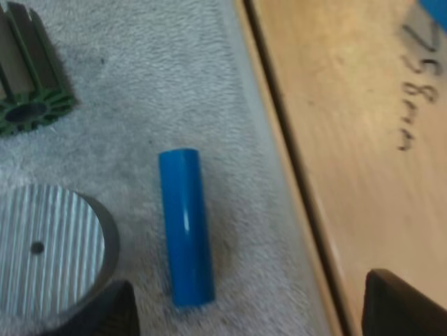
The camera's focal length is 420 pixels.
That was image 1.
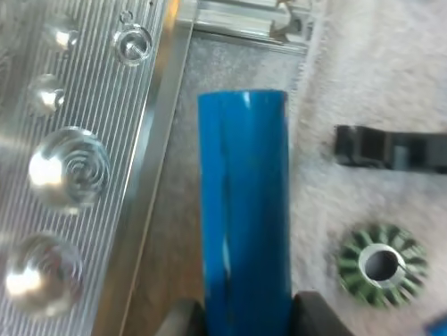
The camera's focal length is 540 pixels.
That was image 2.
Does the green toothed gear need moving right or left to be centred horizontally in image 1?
right

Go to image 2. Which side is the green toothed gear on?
right

